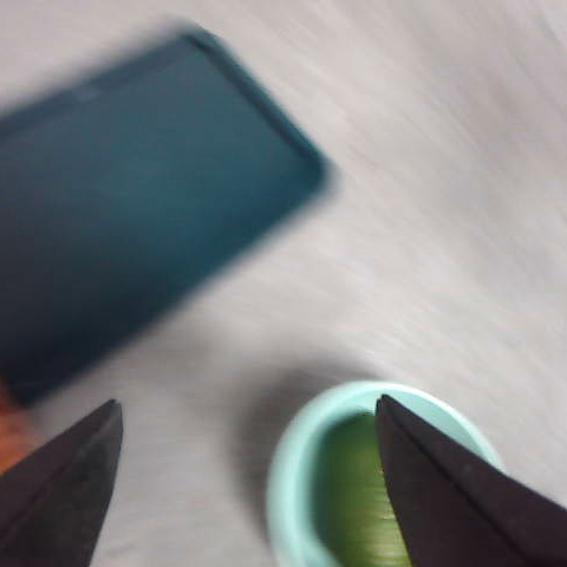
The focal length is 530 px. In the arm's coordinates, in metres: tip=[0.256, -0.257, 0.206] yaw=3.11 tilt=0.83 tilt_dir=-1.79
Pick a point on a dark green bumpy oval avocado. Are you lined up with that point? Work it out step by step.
Dark green bumpy oval avocado: at (356, 525)
Spot straight below the gripper: (188, 490)
Offset right in the picture ≈ 0.076 m
Offset up in the picture ≈ -0.019 m
Picture right, in the arm's axes = (cos(yaw), sin(yaw)) = (cos(3.11), sin(3.11)) = (-1.000, 0.032)
Picture up, in the arm's axes = (-sin(yaw), cos(yaw)) = (-0.032, -1.000)
Move = offset right * picture right + offset up * picture up = 0.076 * (-1.000, 0.032) + (-0.019) * (-0.032, -1.000) = (-0.075, 0.021) m
Goal = tip + move = (0.256, -0.257) + (-0.075, 0.021) = (0.181, -0.236) m
Distance to move = sqrt((-0.075)^2 + 0.021^2) = 0.078 m
Lined up (within 0.02 m)? 0.078 >= 0.02, so no
